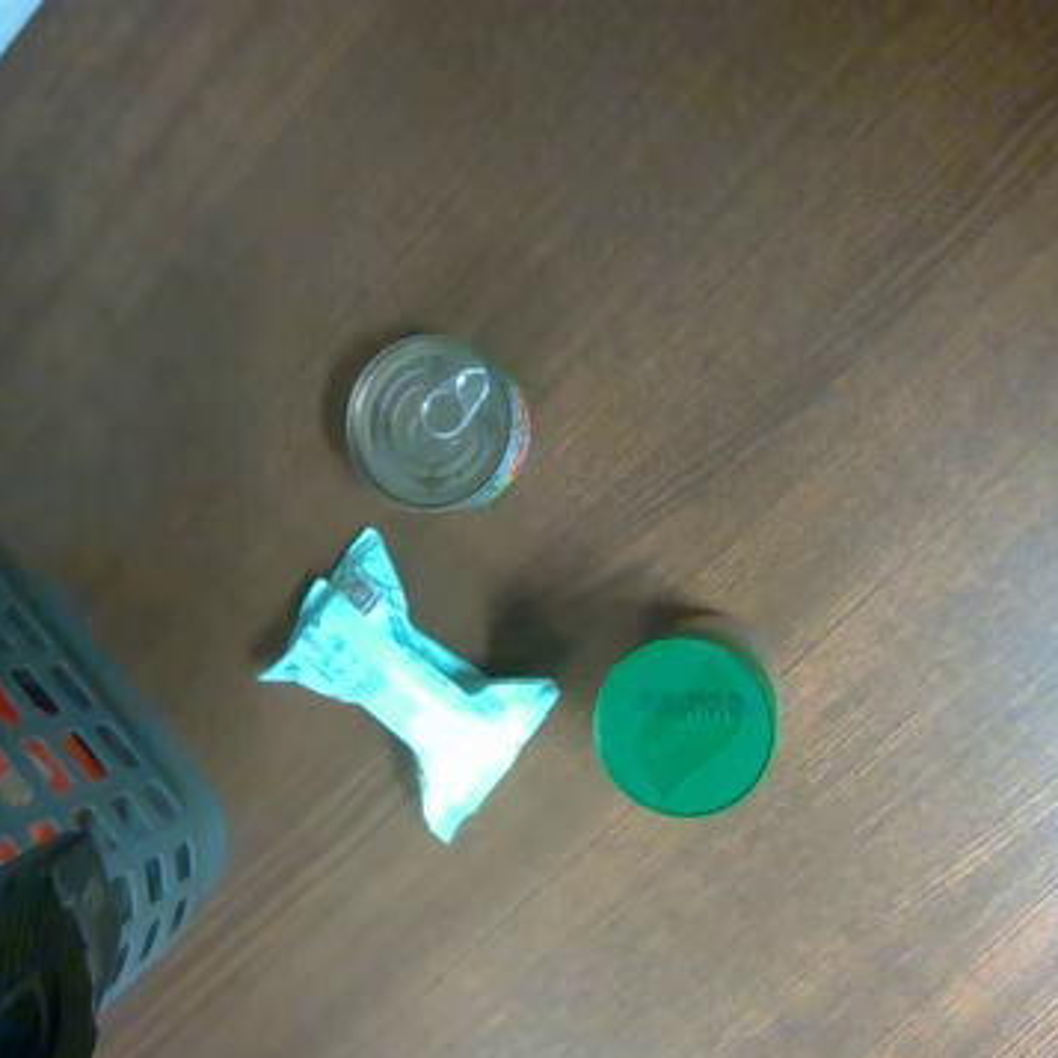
the green-lidded jar seen at (689, 694) distance from viewpoint (cm) ... 34.6
the green-lidded jar seen at (689, 694) breadth (cm) ... 6.5
